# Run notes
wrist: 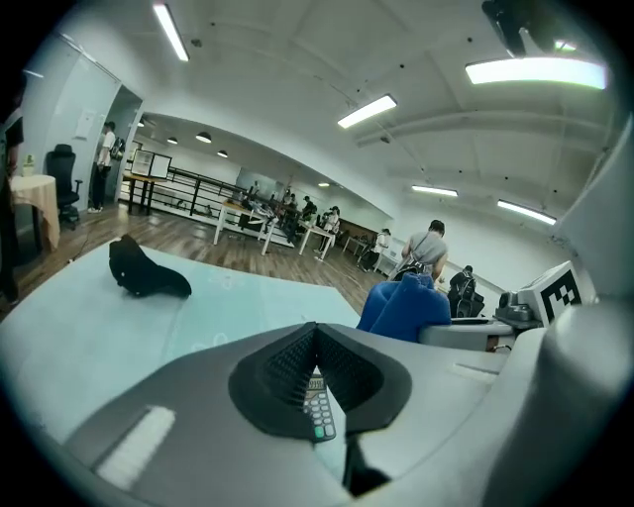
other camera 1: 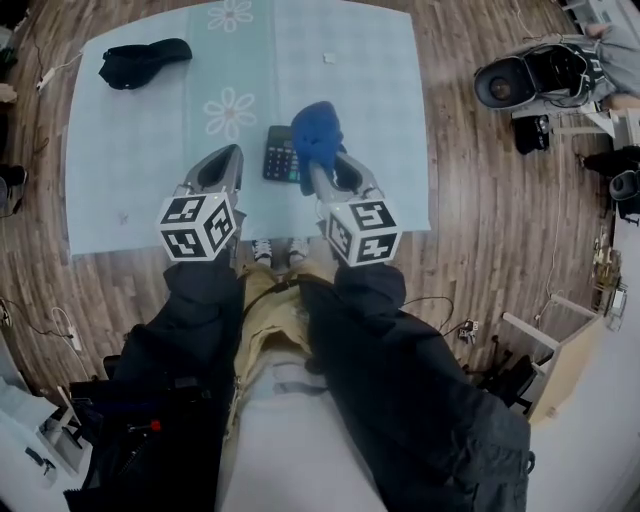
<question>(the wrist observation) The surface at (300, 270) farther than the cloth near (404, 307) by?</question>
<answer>~2.68 m</answer>
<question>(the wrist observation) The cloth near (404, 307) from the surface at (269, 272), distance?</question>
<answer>~2.30 m</answer>
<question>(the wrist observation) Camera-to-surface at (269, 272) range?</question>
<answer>~2.27 m</answer>
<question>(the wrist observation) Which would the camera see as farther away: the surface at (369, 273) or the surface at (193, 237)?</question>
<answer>the surface at (369, 273)</answer>
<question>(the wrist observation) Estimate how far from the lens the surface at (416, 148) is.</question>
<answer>~2.61 m</answer>
